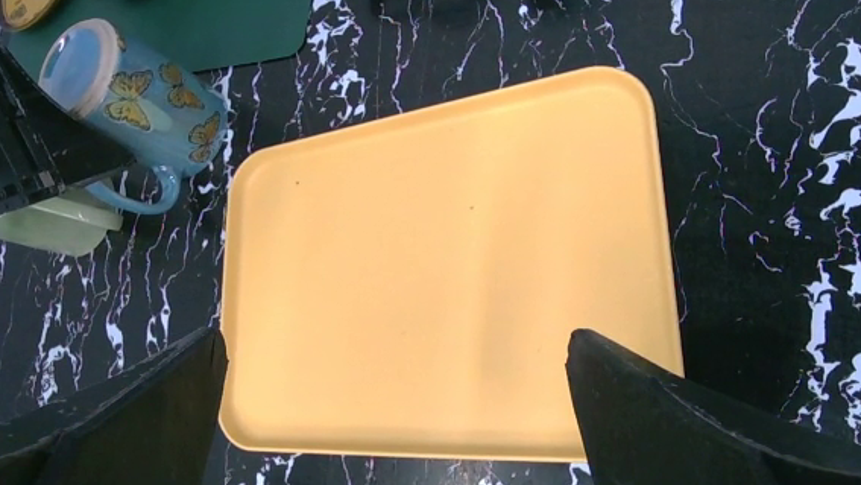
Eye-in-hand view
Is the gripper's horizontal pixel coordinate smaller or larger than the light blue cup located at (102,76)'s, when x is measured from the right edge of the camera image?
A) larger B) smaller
B
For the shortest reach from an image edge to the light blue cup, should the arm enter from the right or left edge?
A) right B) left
B
